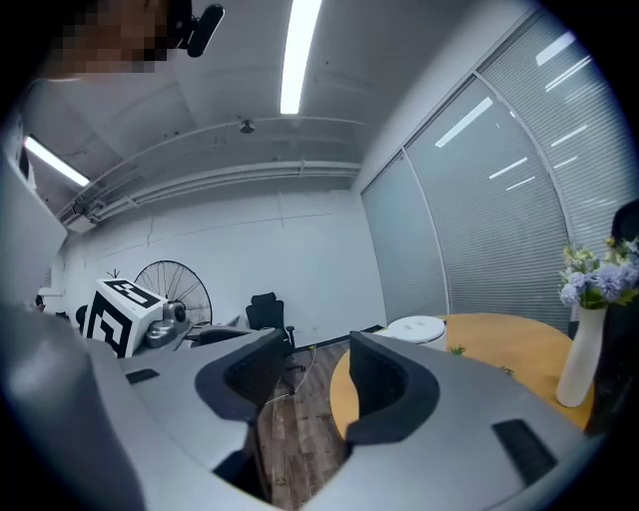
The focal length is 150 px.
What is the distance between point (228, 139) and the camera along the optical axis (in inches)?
69.03

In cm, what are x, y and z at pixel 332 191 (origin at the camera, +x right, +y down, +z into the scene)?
(25.8, -112.0, 250.3)

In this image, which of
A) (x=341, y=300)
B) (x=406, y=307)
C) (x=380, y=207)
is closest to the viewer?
(x=406, y=307)

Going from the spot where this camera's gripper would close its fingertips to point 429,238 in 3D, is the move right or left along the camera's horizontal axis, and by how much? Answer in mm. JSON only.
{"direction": "right", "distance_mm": 1094}

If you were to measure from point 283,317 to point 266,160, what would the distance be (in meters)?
2.420

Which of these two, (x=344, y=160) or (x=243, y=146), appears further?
(x=344, y=160)

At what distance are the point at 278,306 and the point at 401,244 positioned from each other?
1.781 metres

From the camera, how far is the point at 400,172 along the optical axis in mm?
1463

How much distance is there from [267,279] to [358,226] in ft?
5.526

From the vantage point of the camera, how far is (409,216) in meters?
1.477

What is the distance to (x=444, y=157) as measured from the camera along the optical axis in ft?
3.051

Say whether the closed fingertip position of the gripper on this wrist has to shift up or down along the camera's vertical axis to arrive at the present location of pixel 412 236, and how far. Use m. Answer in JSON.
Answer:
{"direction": "up", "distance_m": 0.263}

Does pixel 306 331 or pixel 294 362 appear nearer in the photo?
pixel 294 362

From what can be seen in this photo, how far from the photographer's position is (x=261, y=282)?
2.071 m

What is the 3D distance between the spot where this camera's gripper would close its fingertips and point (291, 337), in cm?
172.8

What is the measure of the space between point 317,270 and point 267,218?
3.686ft

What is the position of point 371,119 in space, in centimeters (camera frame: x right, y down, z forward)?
(75.5, -191.3, 162.3)

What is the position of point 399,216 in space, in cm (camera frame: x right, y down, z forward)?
(96.3, -46.3, 162.1)

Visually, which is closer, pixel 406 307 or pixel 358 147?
pixel 406 307

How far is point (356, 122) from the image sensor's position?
1567mm

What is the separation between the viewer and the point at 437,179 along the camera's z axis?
106.2 cm

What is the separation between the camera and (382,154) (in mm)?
1642

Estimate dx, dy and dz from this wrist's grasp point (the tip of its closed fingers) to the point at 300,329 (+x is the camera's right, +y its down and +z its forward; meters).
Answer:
(-0.257, 1.035, 1.950)

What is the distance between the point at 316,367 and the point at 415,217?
2.067 meters

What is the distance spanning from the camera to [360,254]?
7.727 feet

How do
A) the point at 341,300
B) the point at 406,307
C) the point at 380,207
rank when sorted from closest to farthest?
the point at 406,307, the point at 380,207, the point at 341,300

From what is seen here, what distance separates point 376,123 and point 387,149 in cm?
47.3
